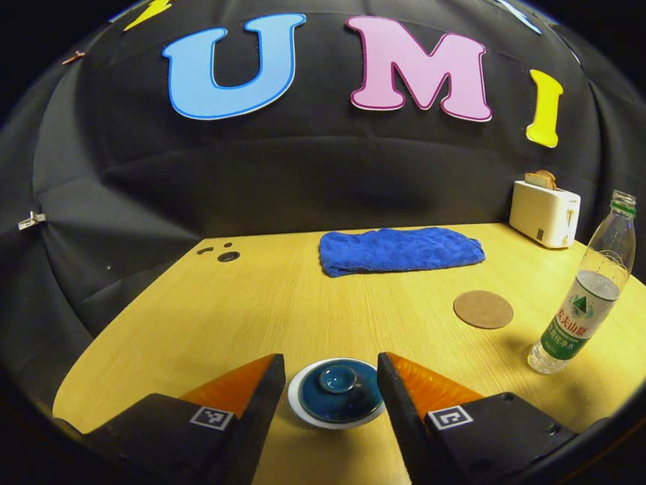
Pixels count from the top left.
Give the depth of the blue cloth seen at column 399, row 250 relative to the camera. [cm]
Its depth is about 47.1 centimeters.
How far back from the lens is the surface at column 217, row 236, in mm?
About 626 millimeters.
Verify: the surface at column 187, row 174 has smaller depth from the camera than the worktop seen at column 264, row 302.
No.
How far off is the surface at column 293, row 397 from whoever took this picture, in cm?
Roughly 14.3 centimeters.
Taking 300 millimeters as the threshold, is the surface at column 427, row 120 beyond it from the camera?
Yes.
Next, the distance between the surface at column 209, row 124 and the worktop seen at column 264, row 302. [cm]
44.2 centimeters
